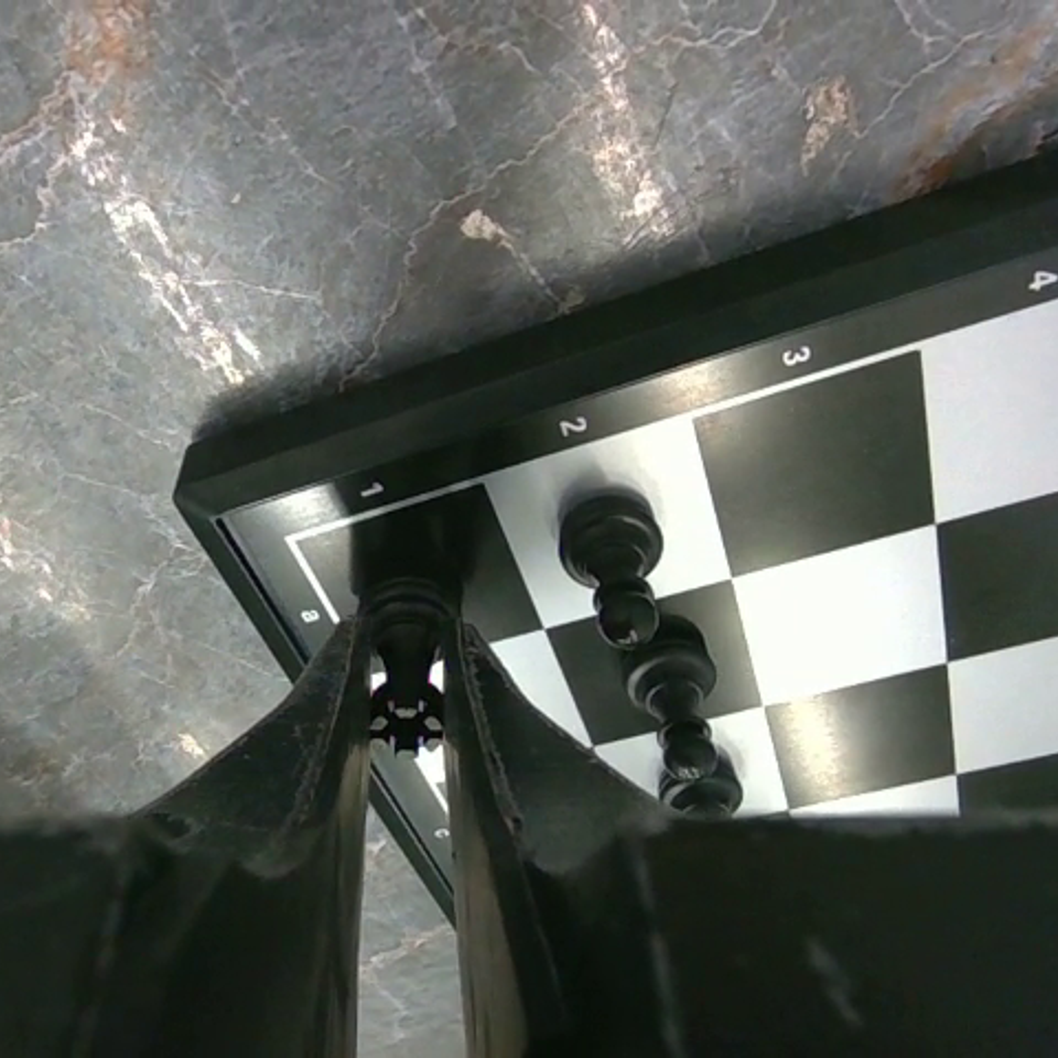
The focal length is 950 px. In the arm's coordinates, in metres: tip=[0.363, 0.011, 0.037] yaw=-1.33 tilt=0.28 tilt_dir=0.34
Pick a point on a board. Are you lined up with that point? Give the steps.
Board: at (1032, 397)
Where the gripper would land: (411, 543)
Gap right in the picture ≈ 0.089 m
Gap up in the picture ≈ 0.039 m
Picture right, in the arm's axes = (cos(yaw), sin(yaw)) = (cos(-1.33), sin(-1.33)) = (0.238, -0.971)
Picture up, in the arm's axes = (-sin(yaw), cos(yaw)) = (0.971, 0.238)
Move = gap right × picture right + gap up × picture up = 0.089 × (0.238, -0.971) + 0.039 × (0.971, 0.238) = (0.059, -0.077) m
Goal = tip + move = (0.363, 0.011) + (0.059, -0.077) = (0.422, -0.066) m
Distance to move = √(0.059² + (-0.077)²) = 0.097 m
Lined up (within 0.02 m)? 0.097 ≥ 0.02, so no
